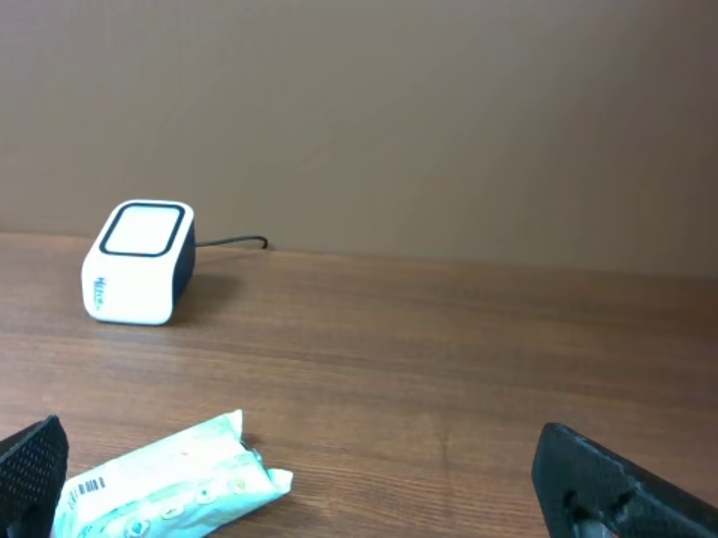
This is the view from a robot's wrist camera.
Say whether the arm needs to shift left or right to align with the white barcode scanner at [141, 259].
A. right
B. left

B

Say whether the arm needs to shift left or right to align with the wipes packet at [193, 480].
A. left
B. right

A

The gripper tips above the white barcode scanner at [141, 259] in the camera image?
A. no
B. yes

A

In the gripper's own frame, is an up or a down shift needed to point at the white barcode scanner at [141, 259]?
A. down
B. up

A

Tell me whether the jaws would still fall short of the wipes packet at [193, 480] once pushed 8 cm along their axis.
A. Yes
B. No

A

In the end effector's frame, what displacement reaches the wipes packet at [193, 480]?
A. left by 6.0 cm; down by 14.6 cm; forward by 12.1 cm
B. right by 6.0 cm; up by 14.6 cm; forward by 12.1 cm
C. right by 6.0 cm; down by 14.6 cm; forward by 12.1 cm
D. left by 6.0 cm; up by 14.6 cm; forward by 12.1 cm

A

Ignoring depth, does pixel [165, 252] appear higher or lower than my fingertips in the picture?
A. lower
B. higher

B

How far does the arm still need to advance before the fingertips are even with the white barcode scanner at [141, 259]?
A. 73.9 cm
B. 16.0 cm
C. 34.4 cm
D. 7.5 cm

C

